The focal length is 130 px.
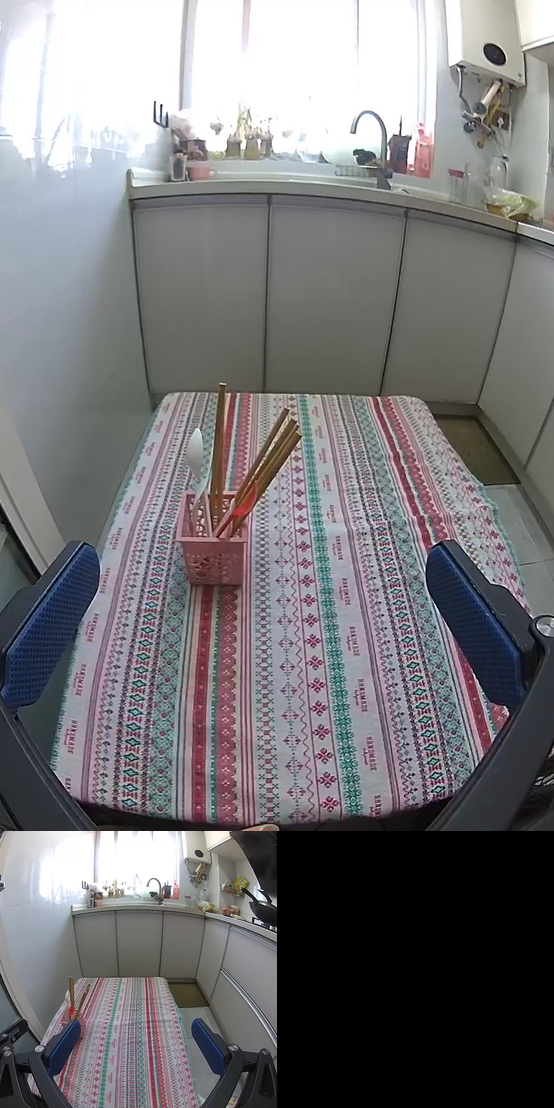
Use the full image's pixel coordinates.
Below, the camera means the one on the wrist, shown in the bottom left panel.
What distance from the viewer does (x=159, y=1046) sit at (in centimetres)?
43.9

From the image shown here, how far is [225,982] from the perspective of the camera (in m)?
0.804

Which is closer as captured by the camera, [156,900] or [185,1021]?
[185,1021]

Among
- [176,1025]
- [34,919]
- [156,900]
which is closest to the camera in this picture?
[176,1025]

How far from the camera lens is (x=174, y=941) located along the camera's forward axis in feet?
3.881

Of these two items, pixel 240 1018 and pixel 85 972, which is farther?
pixel 85 972

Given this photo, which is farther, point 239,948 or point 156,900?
point 156,900

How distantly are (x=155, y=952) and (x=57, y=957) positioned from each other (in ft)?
2.770

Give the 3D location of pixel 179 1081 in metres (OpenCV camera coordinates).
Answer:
(0.136, 0.358, 0.304)

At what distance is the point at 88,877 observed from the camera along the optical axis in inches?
49.28

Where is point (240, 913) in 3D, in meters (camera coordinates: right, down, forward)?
(1.172, -0.689, 1.119)

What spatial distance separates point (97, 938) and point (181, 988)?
3.135ft

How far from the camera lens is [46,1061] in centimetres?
5.5

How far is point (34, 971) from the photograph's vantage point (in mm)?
611

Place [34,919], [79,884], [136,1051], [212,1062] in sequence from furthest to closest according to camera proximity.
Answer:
[79,884], [34,919], [136,1051], [212,1062]

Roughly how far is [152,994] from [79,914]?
93.6cm

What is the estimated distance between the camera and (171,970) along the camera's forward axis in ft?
4.320

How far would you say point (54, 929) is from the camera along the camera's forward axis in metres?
0.807

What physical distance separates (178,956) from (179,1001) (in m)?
0.427

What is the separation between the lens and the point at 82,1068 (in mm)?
338

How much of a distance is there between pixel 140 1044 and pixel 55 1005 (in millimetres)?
720

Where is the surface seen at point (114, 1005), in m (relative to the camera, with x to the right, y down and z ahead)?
(-0.121, 0.180, 0.647)

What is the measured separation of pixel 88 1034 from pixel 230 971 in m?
0.904
